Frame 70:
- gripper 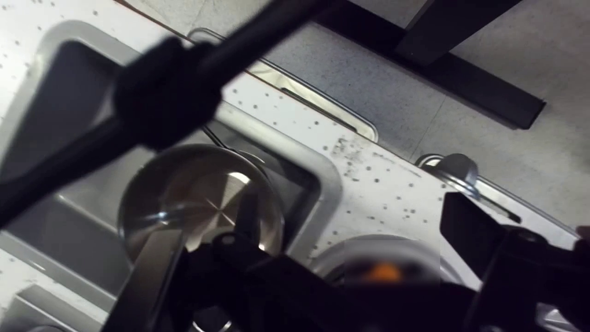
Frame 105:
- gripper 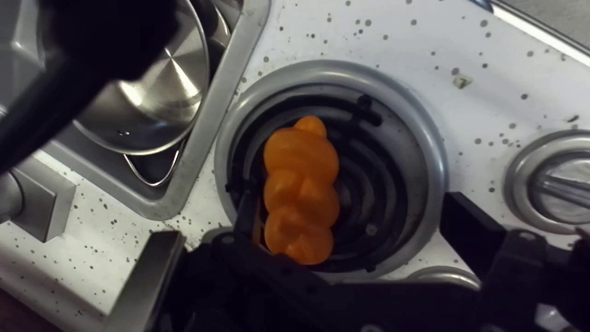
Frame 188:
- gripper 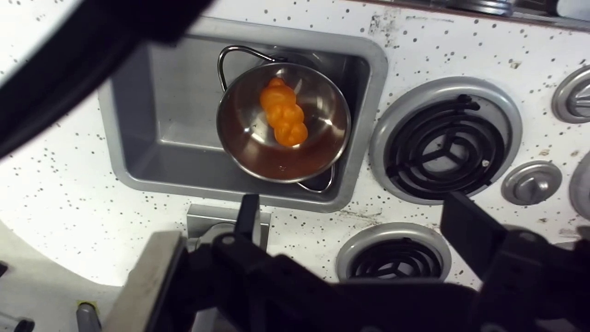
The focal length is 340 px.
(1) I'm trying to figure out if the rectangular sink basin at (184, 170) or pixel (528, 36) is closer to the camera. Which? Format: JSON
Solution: {"result": "pixel (528, 36)"}
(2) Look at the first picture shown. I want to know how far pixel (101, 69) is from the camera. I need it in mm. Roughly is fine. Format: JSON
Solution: {"result_mm": 305}
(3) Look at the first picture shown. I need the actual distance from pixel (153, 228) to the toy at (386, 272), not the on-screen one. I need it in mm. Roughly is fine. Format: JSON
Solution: {"result_mm": 189}
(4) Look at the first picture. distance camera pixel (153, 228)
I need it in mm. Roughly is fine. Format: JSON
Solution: {"result_mm": 282}
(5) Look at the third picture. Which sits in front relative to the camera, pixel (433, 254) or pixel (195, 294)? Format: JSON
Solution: {"result": "pixel (195, 294)"}
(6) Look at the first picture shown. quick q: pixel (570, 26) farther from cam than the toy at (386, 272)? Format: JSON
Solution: {"result": true}
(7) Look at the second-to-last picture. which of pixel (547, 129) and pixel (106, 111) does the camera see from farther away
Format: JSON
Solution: {"result": "pixel (106, 111)"}
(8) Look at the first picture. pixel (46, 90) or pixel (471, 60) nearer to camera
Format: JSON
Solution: {"result": "pixel (46, 90)"}
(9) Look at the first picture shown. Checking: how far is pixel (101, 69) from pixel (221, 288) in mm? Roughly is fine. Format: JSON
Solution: {"result_mm": 274}
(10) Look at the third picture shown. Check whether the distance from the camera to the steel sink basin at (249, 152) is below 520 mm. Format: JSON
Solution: {"result": true}
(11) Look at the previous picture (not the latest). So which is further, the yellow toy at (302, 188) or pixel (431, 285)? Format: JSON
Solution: {"result": "yellow toy at (302, 188)"}
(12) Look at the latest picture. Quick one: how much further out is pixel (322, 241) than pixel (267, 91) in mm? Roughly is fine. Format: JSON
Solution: {"result_mm": 75}
